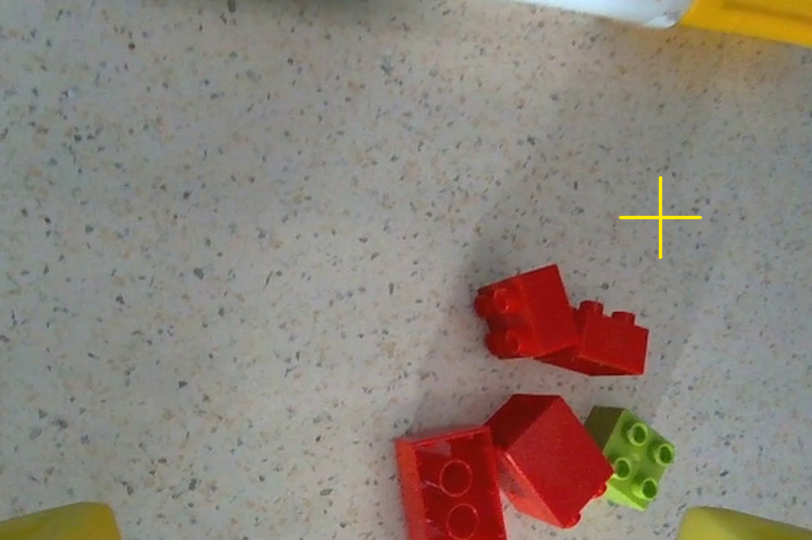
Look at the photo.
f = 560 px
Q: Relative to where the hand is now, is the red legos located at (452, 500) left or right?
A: right
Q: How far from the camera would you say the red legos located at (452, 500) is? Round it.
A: about 21cm
